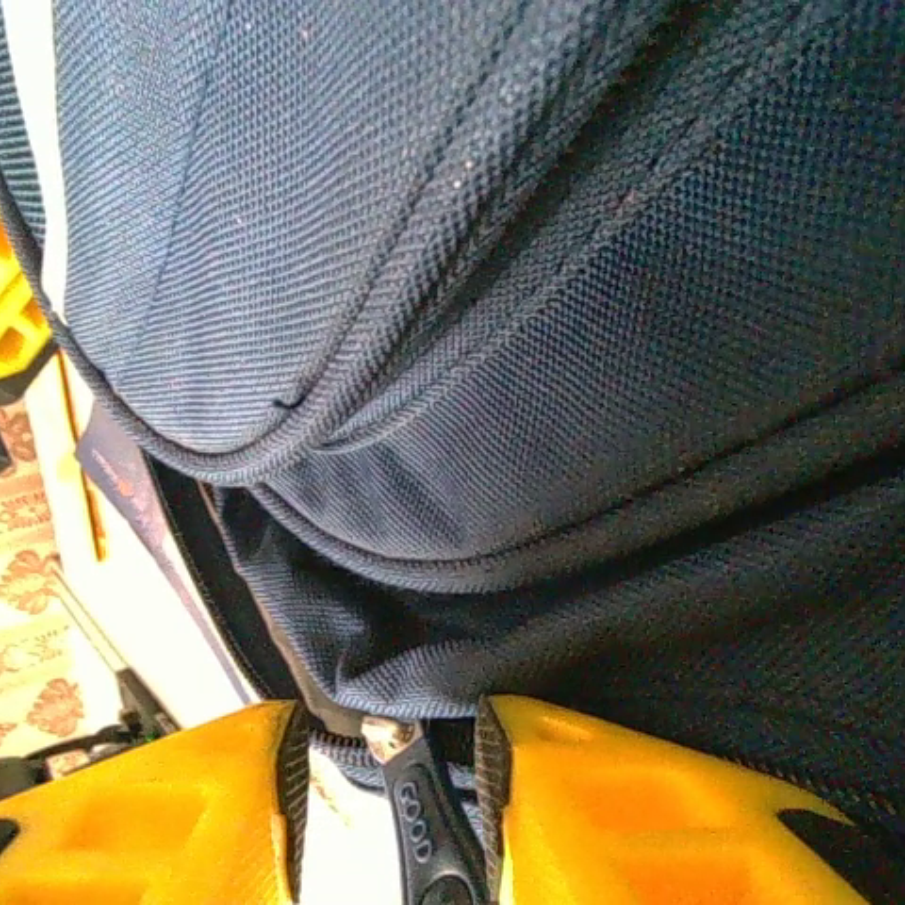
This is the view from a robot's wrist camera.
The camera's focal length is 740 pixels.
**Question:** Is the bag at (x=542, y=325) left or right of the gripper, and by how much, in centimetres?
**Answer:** Right by 1.4cm.

